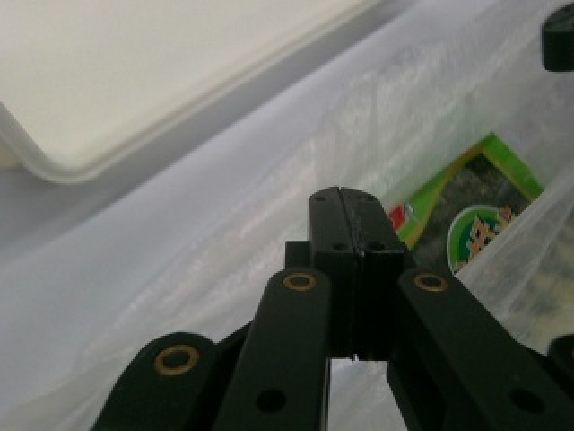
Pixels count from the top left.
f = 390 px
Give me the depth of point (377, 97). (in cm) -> 21.1 centimeters
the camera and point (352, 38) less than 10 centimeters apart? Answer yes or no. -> No
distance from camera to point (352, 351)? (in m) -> 0.082 meters
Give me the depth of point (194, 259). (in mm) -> 164 millimeters
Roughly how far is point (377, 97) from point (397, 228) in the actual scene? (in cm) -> 8.4 centimeters
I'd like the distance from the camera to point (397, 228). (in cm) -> 16.5 centimeters
